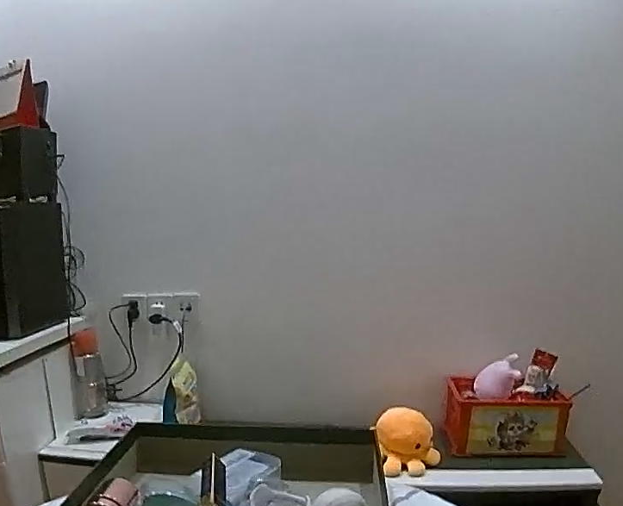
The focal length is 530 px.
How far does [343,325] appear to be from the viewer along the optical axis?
1467 mm

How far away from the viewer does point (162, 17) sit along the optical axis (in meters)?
1.478

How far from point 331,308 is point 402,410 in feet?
1.222

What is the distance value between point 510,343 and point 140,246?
110.4 centimetres

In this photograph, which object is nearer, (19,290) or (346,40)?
(19,290)

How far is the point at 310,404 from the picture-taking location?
148.0 centimetres

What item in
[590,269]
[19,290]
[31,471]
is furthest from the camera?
[590,269]

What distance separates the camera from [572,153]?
1.401 meters

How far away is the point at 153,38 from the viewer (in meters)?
1.482

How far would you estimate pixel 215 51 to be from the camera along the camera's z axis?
1.470 metres

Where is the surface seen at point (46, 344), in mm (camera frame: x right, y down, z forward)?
(-699, 216, 1268)

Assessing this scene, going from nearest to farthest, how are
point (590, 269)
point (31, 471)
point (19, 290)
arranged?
point (31, 471) < point (19, 290) < point (590, 269)

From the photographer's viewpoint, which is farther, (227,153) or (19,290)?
(227,153)

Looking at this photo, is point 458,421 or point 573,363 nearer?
point 458,421

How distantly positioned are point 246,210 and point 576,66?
3.524ft

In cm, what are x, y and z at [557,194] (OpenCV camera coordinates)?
(70.1, -19.8, 141.0)

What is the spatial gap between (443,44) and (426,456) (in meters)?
1.118

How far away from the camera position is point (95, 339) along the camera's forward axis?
1.418 meters

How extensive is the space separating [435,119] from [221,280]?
75.6cm

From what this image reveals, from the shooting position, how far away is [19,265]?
4.089ft

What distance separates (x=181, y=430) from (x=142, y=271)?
1.033 m

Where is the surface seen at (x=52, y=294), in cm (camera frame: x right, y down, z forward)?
(-73.1, 9.1, 138.5)

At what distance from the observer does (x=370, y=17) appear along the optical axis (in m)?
1.433
